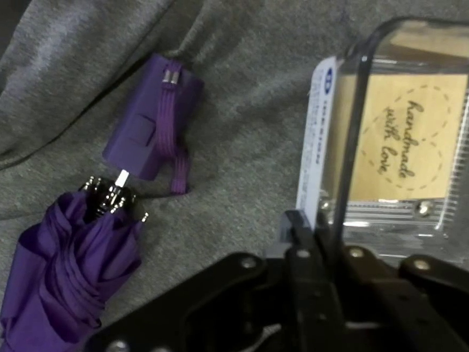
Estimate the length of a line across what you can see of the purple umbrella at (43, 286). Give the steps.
True size ≈ 6.8 cm
Endpoints: (11, 266), (100, 322)
Size in the image = sqrt((100 - 11)^2 + (322 - 266)^2) = 105 px
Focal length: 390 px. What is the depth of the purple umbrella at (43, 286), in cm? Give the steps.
Depth = focal length * true size / size in the image = 390 * 6.8 / 105 = 25.3 cm
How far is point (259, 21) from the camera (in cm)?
26.3
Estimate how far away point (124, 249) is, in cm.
25.6
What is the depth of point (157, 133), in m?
0.228
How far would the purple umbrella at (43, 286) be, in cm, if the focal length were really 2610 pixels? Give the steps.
Depth = focal length * true size / size in the image = 2610 * 6.8 / 105 = 169.0 cm
